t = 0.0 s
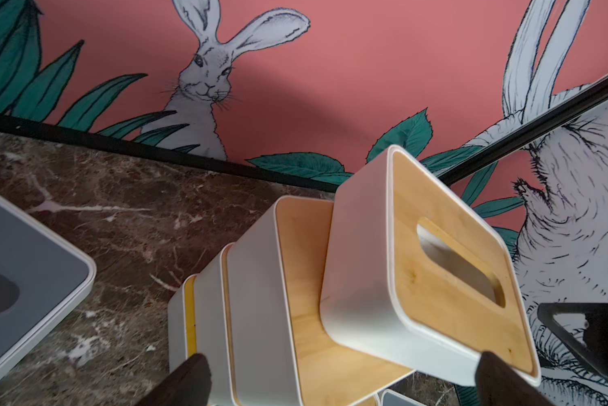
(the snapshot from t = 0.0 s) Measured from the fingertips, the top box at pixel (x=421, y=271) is 81 mm away.
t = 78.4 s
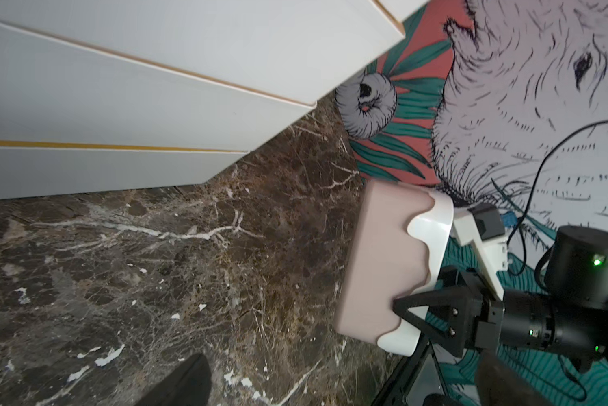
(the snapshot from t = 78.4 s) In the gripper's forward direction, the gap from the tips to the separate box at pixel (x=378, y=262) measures 176 mm.
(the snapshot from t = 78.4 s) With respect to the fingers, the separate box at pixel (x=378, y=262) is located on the right.
